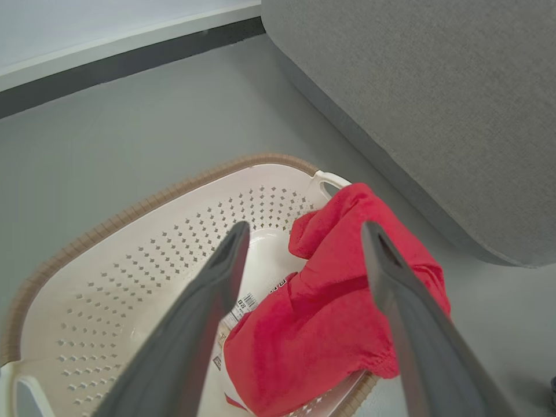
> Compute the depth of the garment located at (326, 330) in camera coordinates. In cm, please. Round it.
Its depth is about 25 centimeters.
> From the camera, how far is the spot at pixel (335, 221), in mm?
The spot at pixel (335, 221) sits about 273 millimeters away.
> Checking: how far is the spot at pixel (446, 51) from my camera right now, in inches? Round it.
The depth is 10 inches.
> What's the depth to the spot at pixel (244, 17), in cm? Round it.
About 55 centimeters.
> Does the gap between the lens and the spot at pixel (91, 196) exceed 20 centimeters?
yes
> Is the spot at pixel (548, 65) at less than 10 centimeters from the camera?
no
